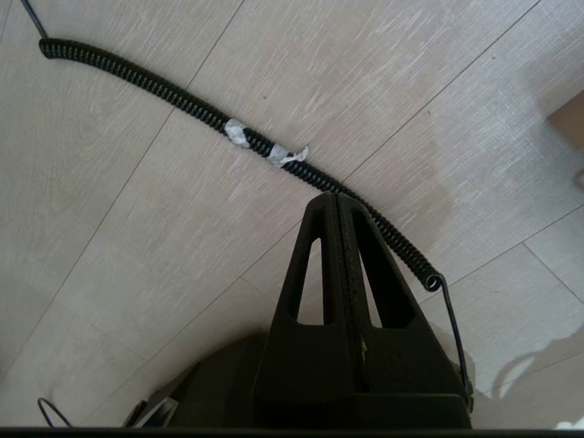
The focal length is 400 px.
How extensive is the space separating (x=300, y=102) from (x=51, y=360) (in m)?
0.785

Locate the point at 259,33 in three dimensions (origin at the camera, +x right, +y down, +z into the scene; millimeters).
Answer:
(-34, -192, 409)

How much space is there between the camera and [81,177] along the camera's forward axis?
56.3cm

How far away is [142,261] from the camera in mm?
617

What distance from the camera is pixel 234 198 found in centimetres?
51.7

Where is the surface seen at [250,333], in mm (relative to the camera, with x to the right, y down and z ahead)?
(-68, 186, 638)

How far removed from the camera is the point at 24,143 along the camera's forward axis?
0.556 meters

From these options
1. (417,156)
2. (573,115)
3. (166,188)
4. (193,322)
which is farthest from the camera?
(193,322)

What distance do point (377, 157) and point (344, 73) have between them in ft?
0.321

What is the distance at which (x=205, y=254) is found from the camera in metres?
0.578

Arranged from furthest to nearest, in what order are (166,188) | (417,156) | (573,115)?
(166,188), (417,156), (573,115)

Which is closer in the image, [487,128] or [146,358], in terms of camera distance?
[487,128]

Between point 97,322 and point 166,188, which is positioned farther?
point 97,322

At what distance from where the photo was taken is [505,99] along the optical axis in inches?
15.15

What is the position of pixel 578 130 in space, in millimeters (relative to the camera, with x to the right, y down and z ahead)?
(251, -78, 336)

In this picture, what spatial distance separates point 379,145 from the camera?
43.7cm

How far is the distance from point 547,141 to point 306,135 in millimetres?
252

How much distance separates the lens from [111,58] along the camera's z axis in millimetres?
446

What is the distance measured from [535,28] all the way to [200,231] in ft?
1.476

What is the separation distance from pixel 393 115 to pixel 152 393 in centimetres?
72.7

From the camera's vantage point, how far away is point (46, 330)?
781 millimetres

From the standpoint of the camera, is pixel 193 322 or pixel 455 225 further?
pixel 193 322

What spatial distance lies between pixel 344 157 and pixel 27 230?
537 millimetres
